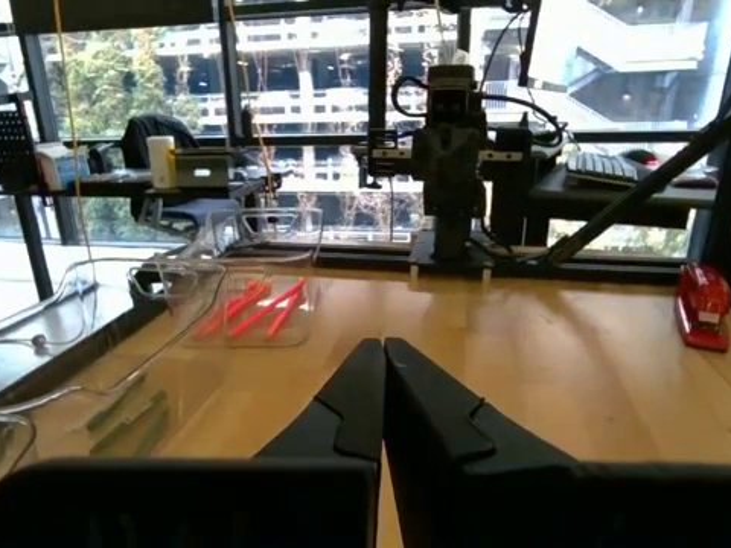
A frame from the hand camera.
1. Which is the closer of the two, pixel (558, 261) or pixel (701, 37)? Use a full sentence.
Of pixel (558, 261) and pixel (701, 37), nearest the camera position is pixel (558, 261).
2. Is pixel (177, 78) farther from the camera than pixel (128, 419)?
yes
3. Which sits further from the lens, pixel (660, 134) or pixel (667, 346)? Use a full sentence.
Out of pixel (667, 346) and pixel (660, 134), the one further from the camera is pixel (660, 134).
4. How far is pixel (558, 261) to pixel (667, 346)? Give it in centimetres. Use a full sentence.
Measured in 3D, the distance from pixel (558, 261) to pixel (667, 346) is 22 cm.
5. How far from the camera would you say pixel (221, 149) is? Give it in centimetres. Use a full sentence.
Along the camera's viewing axis, pixel (221, 149) is 209 cm out.
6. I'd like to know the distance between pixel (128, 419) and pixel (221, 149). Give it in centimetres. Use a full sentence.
Between pixel (128, 419) and pixel (221, 149), the distance is 185 cm.
